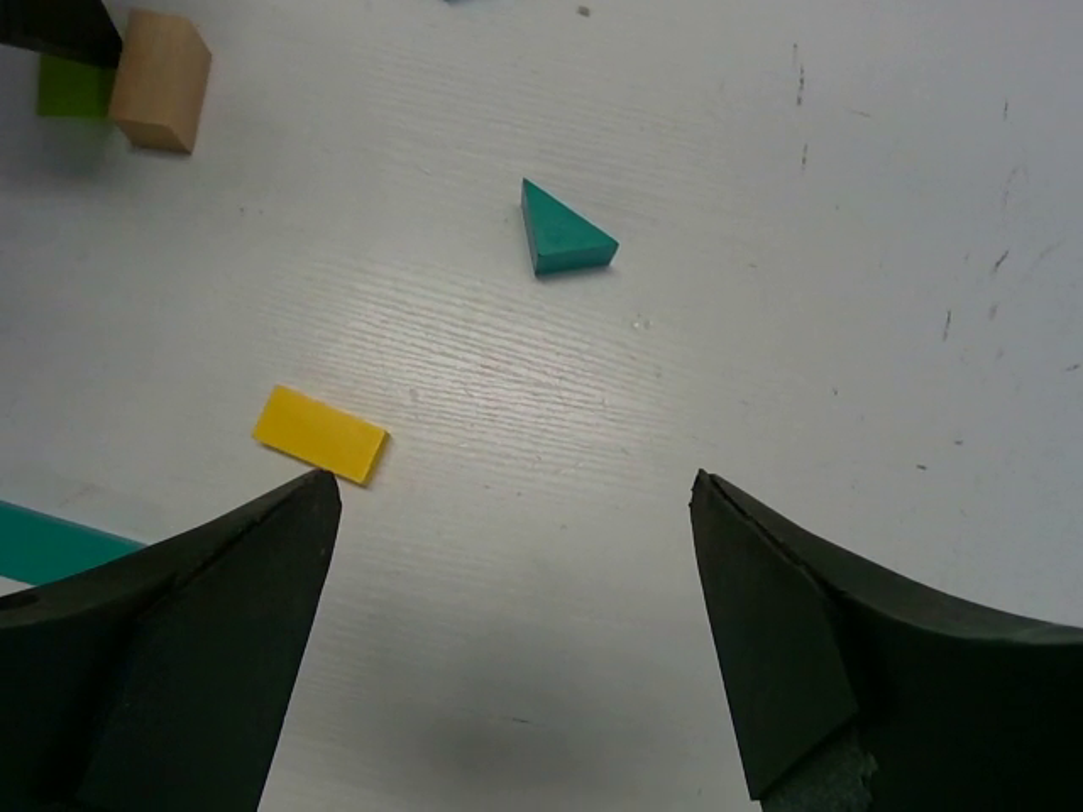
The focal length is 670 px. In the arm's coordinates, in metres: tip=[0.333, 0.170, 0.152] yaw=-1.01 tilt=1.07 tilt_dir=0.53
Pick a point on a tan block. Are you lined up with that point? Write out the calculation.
Tan block: at (163, 71)
Spot straight below the gripper: (510, 511)
Gap right in the image ≈ -0.149 m
Gap up in the image ≈ 0.179 m
Image right, in the arm's axes = (cos(yaw), sin(yaw)) = (cos(-1.01), sin(-1.01)) = (0.532, -0.847)
Image up, in the arm's axes = (-sin(yaw), cos(yaw)) = (0.847, 0.532)
Move = gap right × image right + gap up × image up = -0.149 × (0.532, -0.847) + 0.179 × (0.847, 0.532) = (0.072, 0.221) m
Goal = tip + move = (0.333, 0.170) + (0.072, 0.221) = (0.405, 0.391) m
Length of the move = √(0.072² + 0.221²) = 0.232 m
Lined up (within 0.02 m)? 0.232 ≥ 0.02, so no
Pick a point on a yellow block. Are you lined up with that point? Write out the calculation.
Yellow block: at (298, 427)
Spot straight below the gripper: (510, 511)
Gap right in the image ≈ -0.087 m
Gap up in the image ≈ 0.032 m
Image right, in the arm's axes = (cos(yaw), sin(yaw)) = (cos(-1.01), sin(-1.01)) = (0.532, -0.847)
Image up, in the arm's axes = (-sin(yaw), cos(yaw)) = (0.847, 0.532)
Move = gap right × image right + gap up × image up = -0.087 × (0.532, -0.847) + 0.032 × (0.847, 0.532) = (-0.019, 0.091) m
Goal = tip + move = (0.333, 0.170) + (-0.019, 0.091) = (0.314, 0.261) m
Length of the move = √((-0.019)² + 0.091²) = 0.093 m
Lined up (within 0.02 m)? 0.093 ≥ 0.02, so no
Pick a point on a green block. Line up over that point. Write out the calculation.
Green block: at (566, 241)
Spot straight below the gripper: (510, 511)
Gap right in the image ≈ 0.021 m
Gap up in the image ≈ 0.110 m
Image right, in the arm's axes = (cos(yaw), sin(yaw)) = (cos(-1.01), sin(-1.01)) = (0.532, -0.847)
Image up, in the arm's axes = (-sin(yaw), cos(yaw)) = (0.847, 0.532)
Move = gap right × image right + gap up × image up = 0.021 × (0.532, -0.847) + 0.110 × (0.847, 0.532) = (0.104, 0.041) m
Goal = tip + move = (0.333, 0.170) + (0.104, 0.041) = (0.437, 0.211) m
Length of the move = √(0.104² + 0.041²) = 0.112 m
Lined up before moving (within 0.02 m)? 0.112 ≥ 0.02, so no
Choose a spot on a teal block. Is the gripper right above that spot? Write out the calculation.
Teal block: at (43, 548)
Spot straight below the gripper: (510, 511)
Gap right in the image ≈ -0.184 m
Gap up in the image ≈ -0.018 m
Image right, in the arm's axes = (cos(yaw), sin(yaw)) = (cos(-1.01), sin(-1.01)) = (0.532, -0.847)
Image up, in the arm's axes = (-sin(yaw), cos(yaw)) = (0.847, 0.532)
Move = gap right × image right + gap up × image up = -0.184 × (0.532, -0.847) + (-0.018) × (0.847, 0.532) = (-0.113, 0.146) m
Goal = tip + move = (0.333, 0.170) + (-0.113, 0.146) = (0.220, 0.316) m
Length of the move = √((-0.113)² + 0.146²) = 0.185 m
Lined up (within 0.02 m)? 0.185 ≥ 0.02, so no
